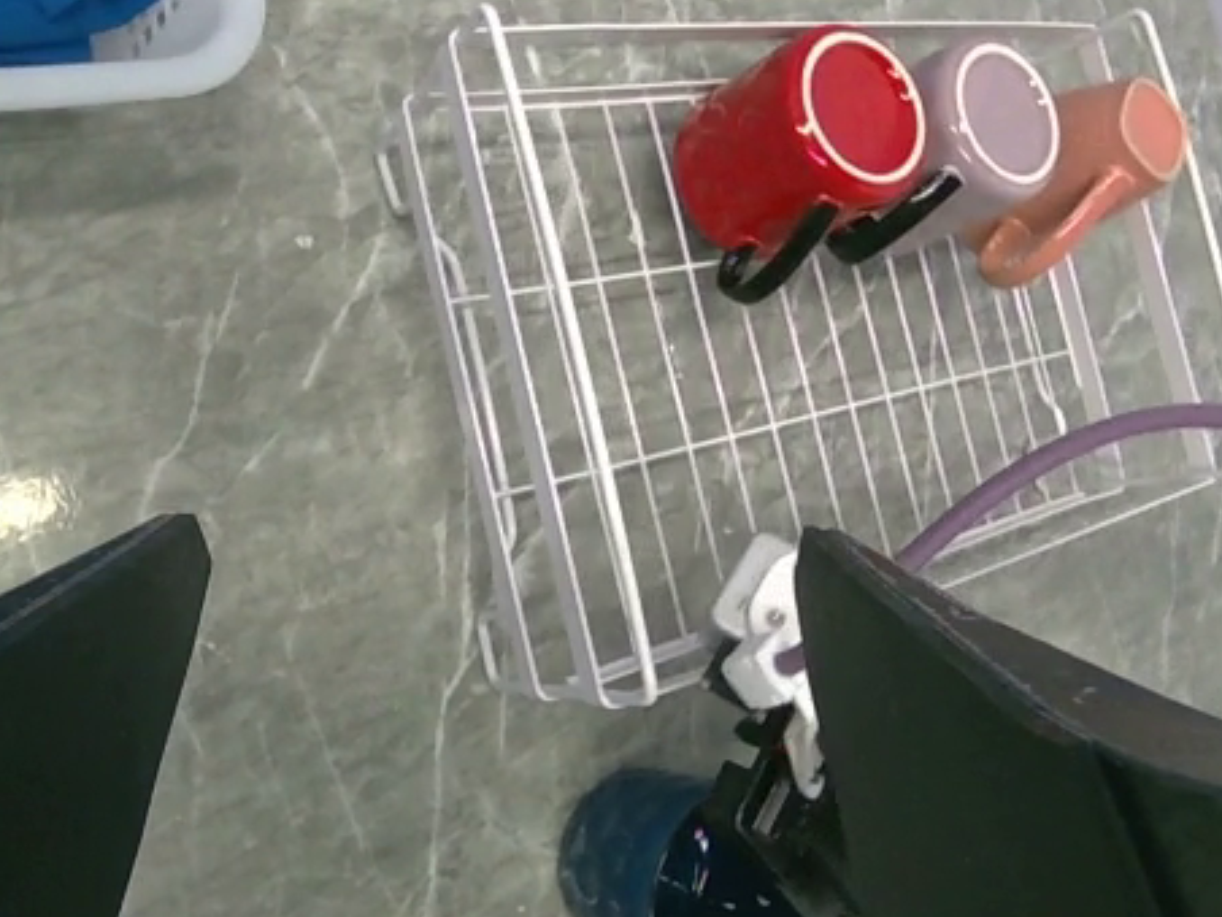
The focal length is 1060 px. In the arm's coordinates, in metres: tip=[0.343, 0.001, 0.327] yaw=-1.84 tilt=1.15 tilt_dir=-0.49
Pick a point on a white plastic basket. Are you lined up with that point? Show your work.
White plastic basket: pixel (185, 47)
Spot straight below the gripper: (192, 615)
Error right in the image ≈ -0.030 m
Error up in the image ≈ 0.199 m
Image right, in the arm's axes = (cos(yaw), sin(yaw)) = (cos(-1.84), sin(-1.84)) = (-0.266, -0.964)
Image up, in the arm's axes = (-sin(yaw), cos(yaw)) = (0.964, -0.266)
Move = error right · image right + error up · image up = -0.030 · (-0.266, -0.964) + 0.199 · (0.964, -0.266) = (0.200, -0.024) m
New position = tip + move = (0.343, 0.001) + (0.200, -0.024) = (0.543, -0.023) m
Length of the move = √(0.200² + (-0.024)²) = 0.201 m
Lined up (within 0.02 m)? 0.201 ≥ 0.02, so no
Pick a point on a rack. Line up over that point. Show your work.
Rack: pixel (655, 420)
Spot straight below the gripper: (192, 615)
Error right in the image ≈ 0.220 m
Error up in the image ≈ 0.104 m
Image right, in the arm's axes = (cos(yaw), sin(yaw)) = (cos(-1.84), sin(-1.84)) = (-0.266, -0.964)
Image up, in the arm's axes = (-sin(yaw), cos(yaw)) = (0.964, -0.266)
Move = error right · image right + error up · image up = 0.220 · (-0.266, -0.964) + 0.104 · (0.964, -0.266) = (0.042, -0.240) m
New position = tip + move = (0.343, 0.001) + (0.042, -0.240) = (0.385, -0.239) m
Length of the move = √(0.042² + (-0.240)²) = 0.244 m
Lined up already (within 0.02 m)? 0.244 ≥ 0.02, so no
